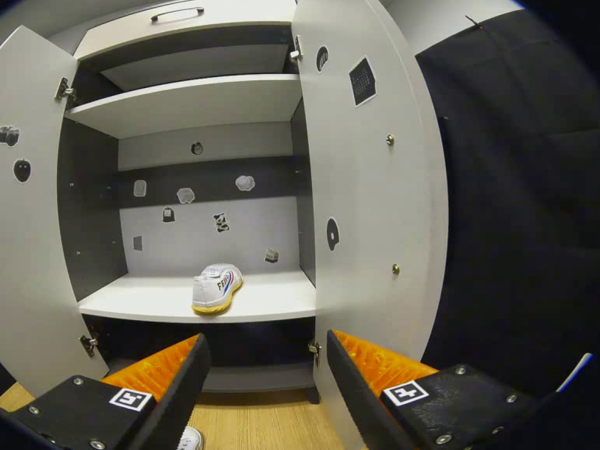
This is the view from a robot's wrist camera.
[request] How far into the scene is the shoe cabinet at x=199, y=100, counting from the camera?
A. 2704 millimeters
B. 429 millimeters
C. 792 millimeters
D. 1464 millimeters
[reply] B.
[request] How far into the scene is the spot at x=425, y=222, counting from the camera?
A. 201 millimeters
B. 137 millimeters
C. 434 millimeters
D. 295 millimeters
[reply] B.
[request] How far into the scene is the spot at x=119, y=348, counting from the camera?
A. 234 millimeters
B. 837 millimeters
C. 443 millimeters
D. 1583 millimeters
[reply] C.
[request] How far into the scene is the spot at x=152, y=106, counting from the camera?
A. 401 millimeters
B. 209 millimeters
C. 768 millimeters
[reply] A.
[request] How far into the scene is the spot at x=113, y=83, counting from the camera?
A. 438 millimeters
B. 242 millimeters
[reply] A.
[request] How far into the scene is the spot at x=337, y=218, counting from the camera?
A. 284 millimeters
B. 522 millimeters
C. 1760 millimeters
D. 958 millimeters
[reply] A.
